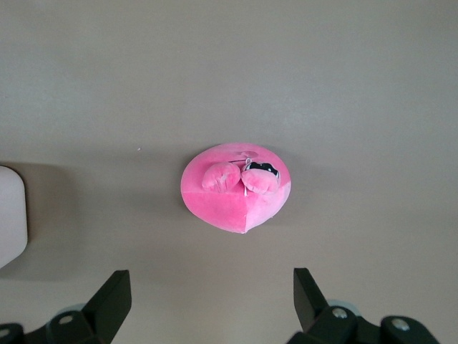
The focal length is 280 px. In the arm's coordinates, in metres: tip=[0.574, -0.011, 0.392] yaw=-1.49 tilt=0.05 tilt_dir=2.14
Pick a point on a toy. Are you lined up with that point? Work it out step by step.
Toy: at (236, 184)
Spot straight below the gripper: (229, 190)
Error right in the picture ≈ 0.010 m
Error up in the picture ≈ 0.010 m
Picture right, in the arm's axes = (cos(yaw), sin(yaw)) = (cos(-1.49), sin(-1.49)) = (0.081, -0.997)
Picture up, in the arm's axes = (-sin(yaw), cos(yaw)) = (0.997, 0.081)
Move = error right × picture right + error up × picture up = 0.010 × (0.081, -0.997) + 0.010 × (0.997, 0.081) = (0.011, -0.009) m
Target = tip + move = (0.574, -0.011) + (0.011, -0.009) = (0.585, -0.020) m
Distance to move = √(0.011² + (-0.009)²) = 0.014 m
Lined up (within 0.02 m)? 0.014 < 0.02, so yes
